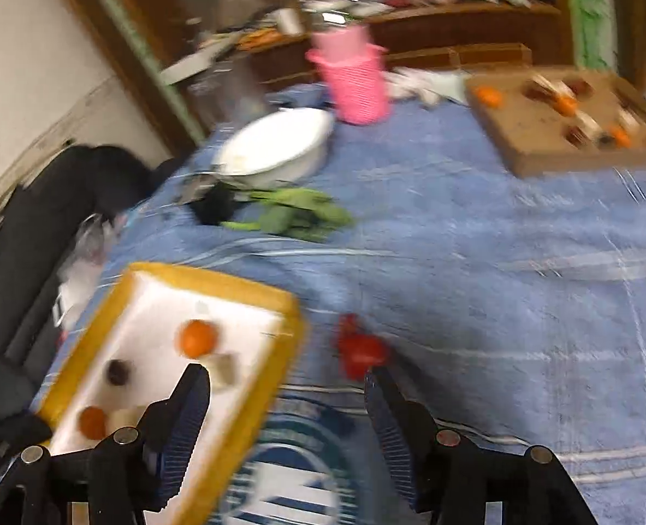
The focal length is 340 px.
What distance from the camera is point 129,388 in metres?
0.271

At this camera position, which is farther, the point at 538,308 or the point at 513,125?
the point at 513,125

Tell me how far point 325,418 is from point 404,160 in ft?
0.916

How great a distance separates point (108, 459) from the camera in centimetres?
5.8

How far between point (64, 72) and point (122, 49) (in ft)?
0.970

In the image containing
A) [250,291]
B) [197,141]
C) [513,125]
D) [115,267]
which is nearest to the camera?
[250,291]

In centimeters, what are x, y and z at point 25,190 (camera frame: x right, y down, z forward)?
(-98.3, -26.9, 78.3)

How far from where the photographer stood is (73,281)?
723mm

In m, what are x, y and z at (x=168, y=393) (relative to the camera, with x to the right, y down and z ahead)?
(-0.134, 0.115, 0.257)

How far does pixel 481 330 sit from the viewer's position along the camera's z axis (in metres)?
0.210

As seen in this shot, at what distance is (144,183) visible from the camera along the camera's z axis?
3.630ft

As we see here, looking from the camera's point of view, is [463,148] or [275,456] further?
[463,148]

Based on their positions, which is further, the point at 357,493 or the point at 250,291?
the point at 250,291

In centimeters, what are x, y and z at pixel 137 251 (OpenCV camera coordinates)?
(-23.8, -1.7, 38.8)

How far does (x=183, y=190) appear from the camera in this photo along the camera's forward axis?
14.64 inches

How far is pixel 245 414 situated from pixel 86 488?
0.497ft

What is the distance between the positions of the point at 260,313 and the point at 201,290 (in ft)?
0.232

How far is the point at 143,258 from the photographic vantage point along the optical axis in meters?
0.385

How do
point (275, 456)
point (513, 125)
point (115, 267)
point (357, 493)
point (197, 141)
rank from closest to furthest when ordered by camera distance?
point (357, 493), point (275, 456), point (513, 125), point (115, 267), point (197, 141)

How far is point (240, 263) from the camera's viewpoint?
331 mm

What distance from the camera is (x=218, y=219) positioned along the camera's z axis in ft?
1.243

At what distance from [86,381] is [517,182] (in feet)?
1.622

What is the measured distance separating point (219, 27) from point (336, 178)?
1001 mm
